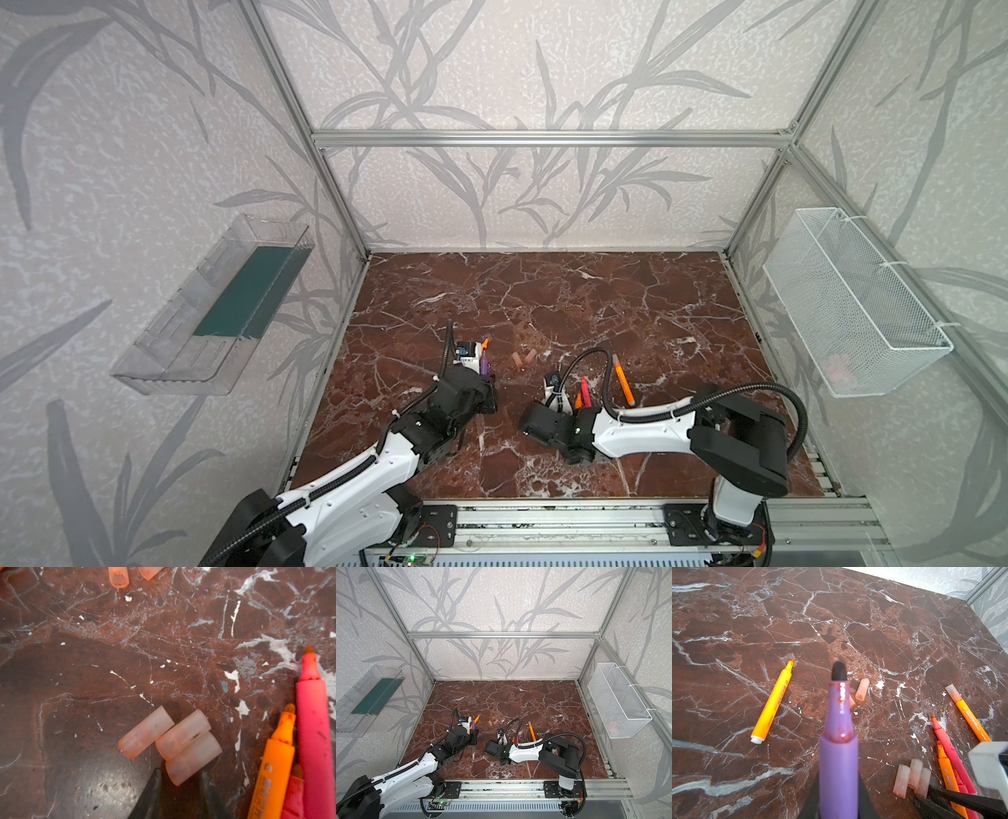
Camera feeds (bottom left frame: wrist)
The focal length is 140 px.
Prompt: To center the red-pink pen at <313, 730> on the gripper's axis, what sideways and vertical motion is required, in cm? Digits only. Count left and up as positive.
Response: (-8.7, 2.8)

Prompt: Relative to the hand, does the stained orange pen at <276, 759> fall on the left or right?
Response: right

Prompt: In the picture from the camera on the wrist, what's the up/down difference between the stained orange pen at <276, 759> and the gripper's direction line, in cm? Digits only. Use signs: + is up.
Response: 1.5

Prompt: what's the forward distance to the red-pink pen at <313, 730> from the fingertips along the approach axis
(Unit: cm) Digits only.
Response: 0.8

